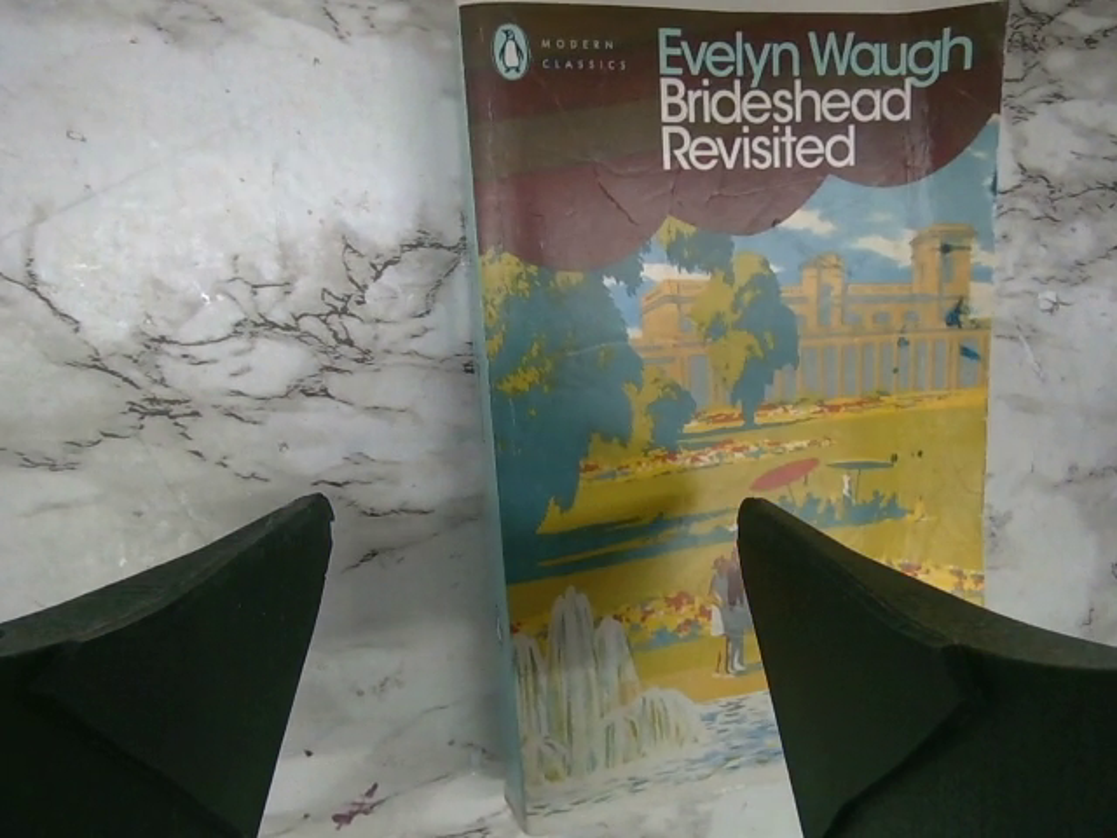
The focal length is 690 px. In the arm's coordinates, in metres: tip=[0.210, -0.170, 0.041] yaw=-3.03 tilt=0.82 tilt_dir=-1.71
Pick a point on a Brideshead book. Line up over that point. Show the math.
Brideshead book: pixel (733, 437)
Going straight down, the gripper lands at: (526, 507)
Error right in the image ≈ 0.050 m
Error up in the image ≈ 0.016 m
Image right, in the arm's axes = (cos(yaw), sin(yaw)) = (cos(-3.03), sin(-3.03)) = (-0.994, -0.111)
Image up, in the arm's axes = (-sin(yaw), cos(yaw)) = (0.111, -0.994)
Move = error right × image right + error up × image up = 0.050 × (-0.994, -0.111) + 0.016 × (0.111, -0.994) = (-0.048, -0.021) m
Goal = tip + move = (0.210, -0.170) + (-0.048, -0.021) = (0.162, -0.191) m
Distance to move = √((-0.048)² + (-0.021)²) = 0.052 m
Lined up before the move (within 0.02 m)? 0.052 ≥ 0.02, so no
